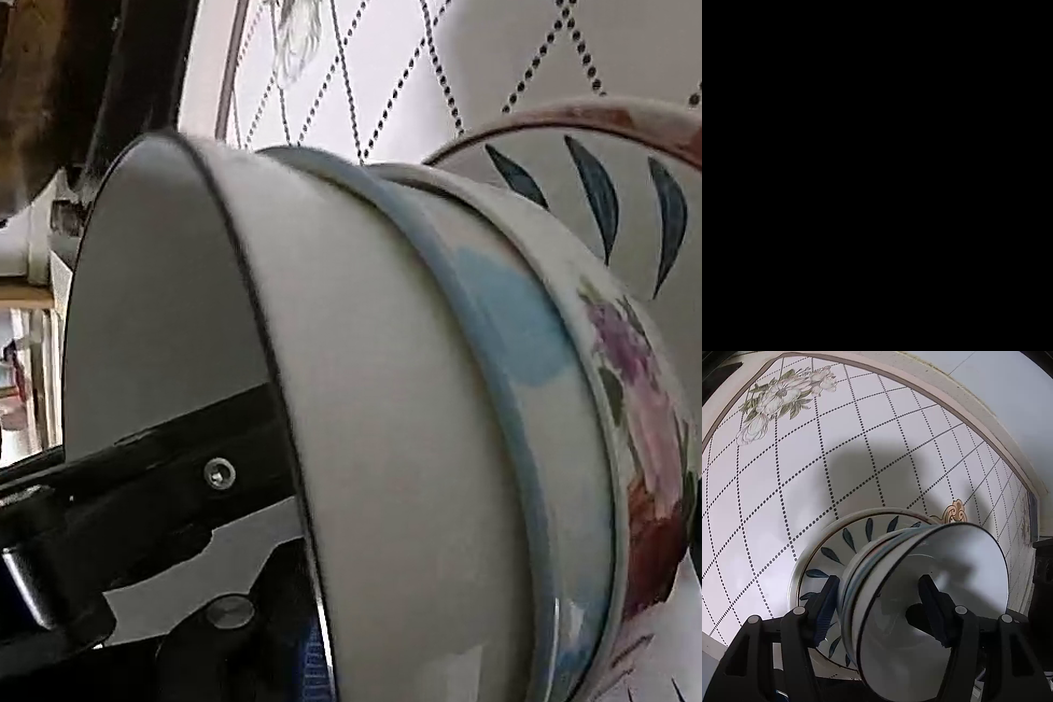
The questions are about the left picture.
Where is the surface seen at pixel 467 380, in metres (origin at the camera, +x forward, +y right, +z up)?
(0.073, 0.013, -0.003)

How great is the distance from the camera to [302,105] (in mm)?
297

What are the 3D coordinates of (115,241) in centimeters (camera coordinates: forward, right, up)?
(12.4, -4.7, 2.0)

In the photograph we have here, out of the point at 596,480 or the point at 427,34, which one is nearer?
the point at 596,480

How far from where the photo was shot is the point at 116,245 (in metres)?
0.12

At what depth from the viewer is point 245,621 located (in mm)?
80

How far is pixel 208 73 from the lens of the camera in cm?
41.0

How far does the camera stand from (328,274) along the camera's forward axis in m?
0.07

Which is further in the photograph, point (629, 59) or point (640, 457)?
point (629, 59)

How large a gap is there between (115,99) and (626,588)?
0.52 metres

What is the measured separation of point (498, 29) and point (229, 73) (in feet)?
0.78

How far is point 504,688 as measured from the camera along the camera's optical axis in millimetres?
72

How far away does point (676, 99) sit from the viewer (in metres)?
0.14

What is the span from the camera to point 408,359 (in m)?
0.07

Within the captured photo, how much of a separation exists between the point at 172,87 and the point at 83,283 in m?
0.39

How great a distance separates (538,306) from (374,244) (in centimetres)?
2.2

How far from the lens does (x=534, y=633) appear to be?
0.07 metres

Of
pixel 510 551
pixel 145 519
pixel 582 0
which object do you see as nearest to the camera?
pixel 510 551

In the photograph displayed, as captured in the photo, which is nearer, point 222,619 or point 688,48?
point 222,619

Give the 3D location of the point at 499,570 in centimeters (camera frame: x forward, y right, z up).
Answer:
(7.0, 1.5, -2.4)

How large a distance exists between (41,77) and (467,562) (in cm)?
49.1

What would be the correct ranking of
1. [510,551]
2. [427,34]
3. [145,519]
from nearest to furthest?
[510,551], [145,519], [427,34]
